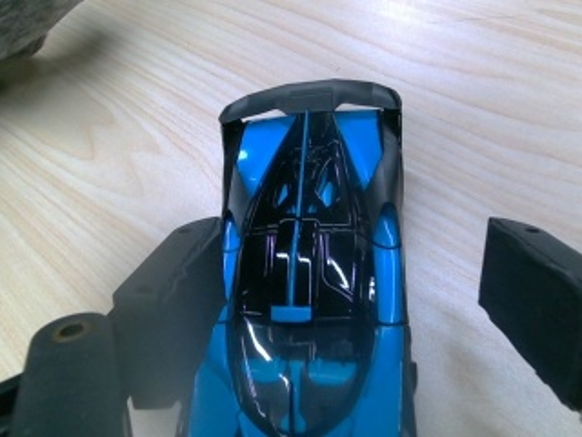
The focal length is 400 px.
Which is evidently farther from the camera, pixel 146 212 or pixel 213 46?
pixel 213 46

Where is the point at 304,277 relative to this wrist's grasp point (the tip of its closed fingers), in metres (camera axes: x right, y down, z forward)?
(-0.012, 0.011, 0.006)

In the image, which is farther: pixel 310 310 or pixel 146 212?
pixel 146 212

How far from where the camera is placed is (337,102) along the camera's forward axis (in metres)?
0.146

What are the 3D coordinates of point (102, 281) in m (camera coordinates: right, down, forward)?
(-0.079, 0.026, 0.171)

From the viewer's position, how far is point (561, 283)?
66 millimetres

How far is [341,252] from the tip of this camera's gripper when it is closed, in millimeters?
10

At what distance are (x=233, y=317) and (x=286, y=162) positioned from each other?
0.055 metres

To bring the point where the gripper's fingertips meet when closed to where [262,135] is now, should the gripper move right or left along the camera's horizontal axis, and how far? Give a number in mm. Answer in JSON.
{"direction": "left", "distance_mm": 27}

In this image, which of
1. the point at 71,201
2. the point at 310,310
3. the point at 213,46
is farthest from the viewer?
the point at 213,46

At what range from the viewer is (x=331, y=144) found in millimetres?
138

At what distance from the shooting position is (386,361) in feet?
0.358

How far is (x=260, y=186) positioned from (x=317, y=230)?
0.090ft

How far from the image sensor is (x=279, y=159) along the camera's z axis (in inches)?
5.52

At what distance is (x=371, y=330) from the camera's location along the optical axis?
0.370ft

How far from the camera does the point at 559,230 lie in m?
0.137

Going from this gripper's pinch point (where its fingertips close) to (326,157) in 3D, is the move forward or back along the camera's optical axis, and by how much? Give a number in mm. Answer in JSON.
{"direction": "forward", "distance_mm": 25}

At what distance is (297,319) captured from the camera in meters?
0.113

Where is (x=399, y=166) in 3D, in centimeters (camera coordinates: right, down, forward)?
(3.8, -1.8, 13.6)

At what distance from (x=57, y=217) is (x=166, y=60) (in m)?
0.104

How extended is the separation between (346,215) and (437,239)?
1.71 inches

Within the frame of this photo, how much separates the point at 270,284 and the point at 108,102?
164 millimetres

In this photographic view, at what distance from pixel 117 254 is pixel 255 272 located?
0.082m

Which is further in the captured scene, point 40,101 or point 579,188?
point 40,101

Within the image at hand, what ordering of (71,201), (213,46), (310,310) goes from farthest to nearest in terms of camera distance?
1. (213,46)
2. (71,201)
3. (310,310)

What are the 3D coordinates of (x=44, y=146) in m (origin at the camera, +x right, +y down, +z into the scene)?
(-0.131, -0.038, 0.219)

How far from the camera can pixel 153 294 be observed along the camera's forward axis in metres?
0.066
